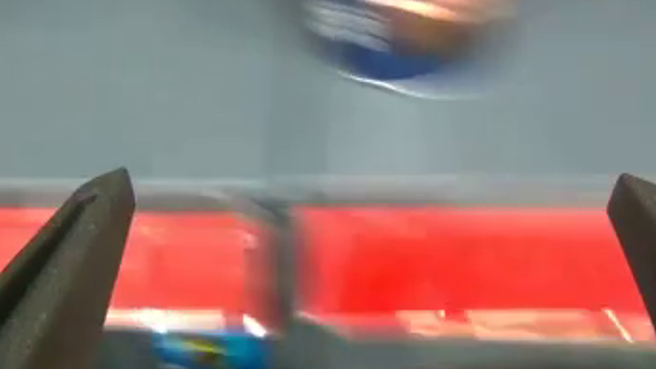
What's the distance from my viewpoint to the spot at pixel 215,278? 20.8 cm, roughly.
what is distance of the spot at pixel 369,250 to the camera Approximately 20.3 cm.
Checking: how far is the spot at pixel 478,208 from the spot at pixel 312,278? Close to 5.9 cm.
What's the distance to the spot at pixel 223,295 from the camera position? I'd estimate 21.1 cm.
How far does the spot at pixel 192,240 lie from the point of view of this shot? Approximately 20.3 cm.
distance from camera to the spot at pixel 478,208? Roughly 19.8 cm.
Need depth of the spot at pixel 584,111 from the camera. I'd say 22.2 cm.
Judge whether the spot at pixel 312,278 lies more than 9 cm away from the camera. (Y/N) Y
